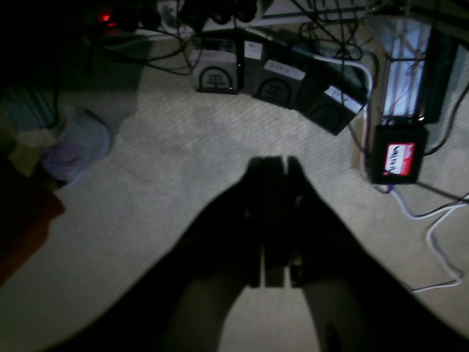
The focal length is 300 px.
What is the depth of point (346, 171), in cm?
72.9
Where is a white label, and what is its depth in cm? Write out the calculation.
Location: (288, 71)
Endpoints: (265, 63), (304, 76)
Span in the image = √((304 - 265)² + (76 - 63)²) = 41 px
Actual span ≈ 7.8 cm
Distance = focal length · actual span / span in the image = 300 · 7.8 / 41 = 57.1 cm
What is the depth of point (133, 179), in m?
0.784
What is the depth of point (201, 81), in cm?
60.6
